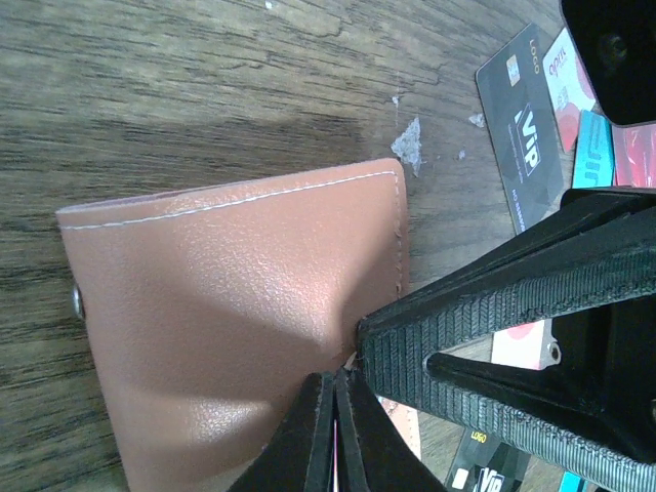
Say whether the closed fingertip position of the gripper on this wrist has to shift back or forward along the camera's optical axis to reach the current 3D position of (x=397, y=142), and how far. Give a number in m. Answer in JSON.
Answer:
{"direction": "forward", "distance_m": 0.034}

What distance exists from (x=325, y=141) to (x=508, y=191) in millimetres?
105

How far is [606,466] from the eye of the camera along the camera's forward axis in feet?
0.274

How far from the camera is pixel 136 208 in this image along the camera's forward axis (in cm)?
6.8

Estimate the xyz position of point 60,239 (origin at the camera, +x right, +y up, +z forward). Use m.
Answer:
(-0.050, 0.002, 0.074)

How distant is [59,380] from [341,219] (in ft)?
0.215

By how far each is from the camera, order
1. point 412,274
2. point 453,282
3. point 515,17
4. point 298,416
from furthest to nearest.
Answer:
point 515,17 > point 412,274 > point 453,282 > point 298,416

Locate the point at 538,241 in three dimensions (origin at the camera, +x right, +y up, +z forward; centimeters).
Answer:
(5.0, 0.2, 9.8)

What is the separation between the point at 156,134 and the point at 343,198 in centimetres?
4.2

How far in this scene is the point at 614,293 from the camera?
0.077 metres

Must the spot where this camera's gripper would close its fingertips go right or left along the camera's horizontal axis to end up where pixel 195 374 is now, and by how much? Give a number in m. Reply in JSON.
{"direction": "left", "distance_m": 0.027}

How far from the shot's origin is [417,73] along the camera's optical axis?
0.131m

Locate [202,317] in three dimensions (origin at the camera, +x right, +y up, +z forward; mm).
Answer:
(-25, -13, 77)

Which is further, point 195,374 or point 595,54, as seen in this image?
point 595,54

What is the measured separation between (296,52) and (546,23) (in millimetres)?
146

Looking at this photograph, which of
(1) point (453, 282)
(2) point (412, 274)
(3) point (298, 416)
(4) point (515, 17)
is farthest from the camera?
(4) point (515, 17)

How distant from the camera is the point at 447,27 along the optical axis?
13.8 centimetres

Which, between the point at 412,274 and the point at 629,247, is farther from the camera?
the point at 412,274

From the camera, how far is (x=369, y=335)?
9.1 cm

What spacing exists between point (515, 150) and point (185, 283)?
0.157 meters

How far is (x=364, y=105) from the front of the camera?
0.117 m

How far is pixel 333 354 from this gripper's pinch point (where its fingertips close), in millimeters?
10

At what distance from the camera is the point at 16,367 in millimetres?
72

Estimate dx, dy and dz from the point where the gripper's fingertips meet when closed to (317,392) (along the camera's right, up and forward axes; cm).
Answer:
(-0.4, 0.6, -1.4)

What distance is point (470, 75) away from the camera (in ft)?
0.492

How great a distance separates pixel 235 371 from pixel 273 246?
2.7 cm

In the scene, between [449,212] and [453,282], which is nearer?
[453,282]
